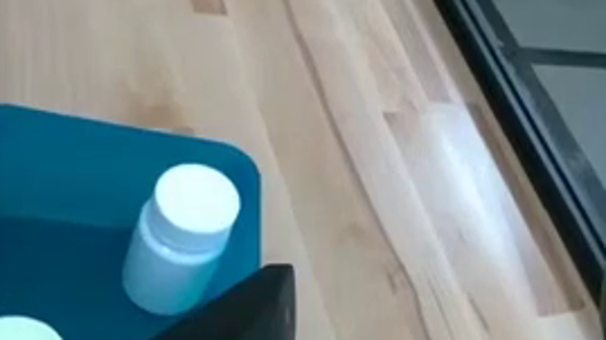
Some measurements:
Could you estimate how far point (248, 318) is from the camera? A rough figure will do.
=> Judging by eye, point (248, 318) is 9 cm from the camera.
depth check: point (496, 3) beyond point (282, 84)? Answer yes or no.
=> yes
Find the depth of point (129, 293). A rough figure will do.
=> The distance from the camera to point (129, 293) is 35 cm.
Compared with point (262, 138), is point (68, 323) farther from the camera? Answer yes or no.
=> no
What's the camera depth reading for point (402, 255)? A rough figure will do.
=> Point (402, 255) sits 43 cm from the camera.
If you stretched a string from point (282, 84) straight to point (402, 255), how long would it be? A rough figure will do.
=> From point (282, 84) to point (402, 255) it is 14 cm.
